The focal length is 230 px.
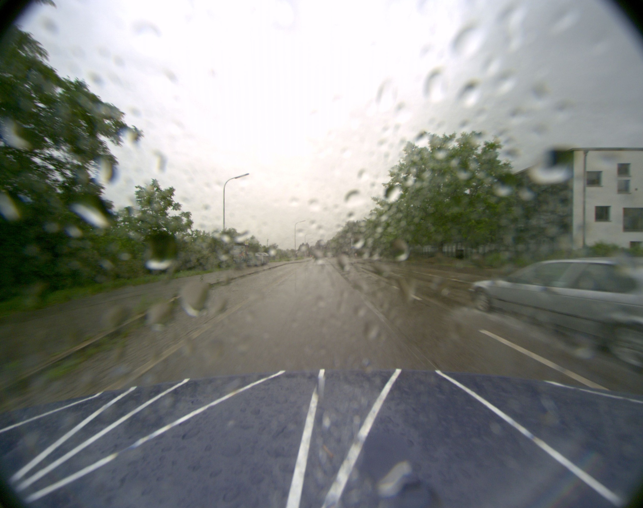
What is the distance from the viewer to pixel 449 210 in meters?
25.3

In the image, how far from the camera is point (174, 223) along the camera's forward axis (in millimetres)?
17849

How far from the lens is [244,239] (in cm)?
3241

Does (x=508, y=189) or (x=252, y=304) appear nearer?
(x=252, y=304)

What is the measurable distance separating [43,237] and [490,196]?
30.5m

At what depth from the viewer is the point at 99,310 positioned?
6.44 meters

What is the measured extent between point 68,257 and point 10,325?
30.6 ft

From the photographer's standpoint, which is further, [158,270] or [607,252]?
[158,270]

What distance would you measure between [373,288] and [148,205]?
17.3 m

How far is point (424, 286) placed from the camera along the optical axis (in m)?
10.7

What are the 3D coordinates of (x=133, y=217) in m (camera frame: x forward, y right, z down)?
(16.39, -13.76, -2.81)

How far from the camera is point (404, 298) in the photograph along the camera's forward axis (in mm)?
7976

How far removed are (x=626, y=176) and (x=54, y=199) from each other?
38.6 meters

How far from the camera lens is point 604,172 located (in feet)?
64.7

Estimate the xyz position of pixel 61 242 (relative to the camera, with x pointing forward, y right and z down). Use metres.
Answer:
(10.21, -11.82, -0.64)

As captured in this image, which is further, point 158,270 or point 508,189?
point 508,189

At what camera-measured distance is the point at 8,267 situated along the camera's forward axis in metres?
9.21

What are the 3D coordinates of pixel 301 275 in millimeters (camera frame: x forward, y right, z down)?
(17333, -1640, 1430)

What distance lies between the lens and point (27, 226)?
972 cm

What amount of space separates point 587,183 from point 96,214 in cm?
3475

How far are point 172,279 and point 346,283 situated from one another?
9941 millimetres

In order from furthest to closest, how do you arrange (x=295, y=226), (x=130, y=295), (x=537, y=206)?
1. (x=295, y=226)
2. (x=537, y=206)
3. (x=130, y=295)

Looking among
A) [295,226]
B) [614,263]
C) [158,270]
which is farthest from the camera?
[295,226]
